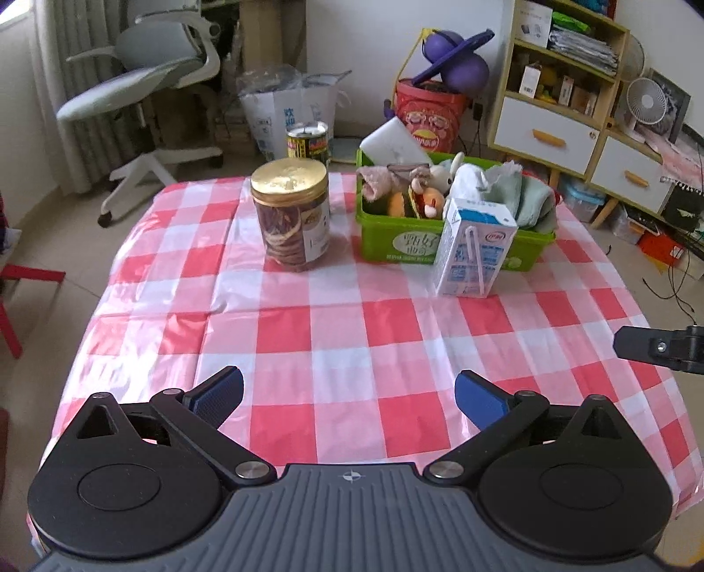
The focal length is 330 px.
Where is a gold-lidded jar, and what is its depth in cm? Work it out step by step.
Location: (293, 220)
Edge pixels: (257, 214), (329, 211)
Apparent size = sqrt((329 - 257)^2 + (214 - 211)^2) = 72 px
Physical size: about 7.7 cm
Distance from the camera = focal length * physical size / apparent size = 330 * 7.7 / 72 = 35.3 cm
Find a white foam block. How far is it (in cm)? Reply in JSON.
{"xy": [394, 143], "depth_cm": 43.1}
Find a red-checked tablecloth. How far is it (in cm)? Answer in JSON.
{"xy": [352, 335], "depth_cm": 32.2}
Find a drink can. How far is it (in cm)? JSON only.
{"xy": [308, 141], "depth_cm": 35.6}
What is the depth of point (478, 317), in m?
0.339
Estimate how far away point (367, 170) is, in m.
0.382
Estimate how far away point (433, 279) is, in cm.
36.6
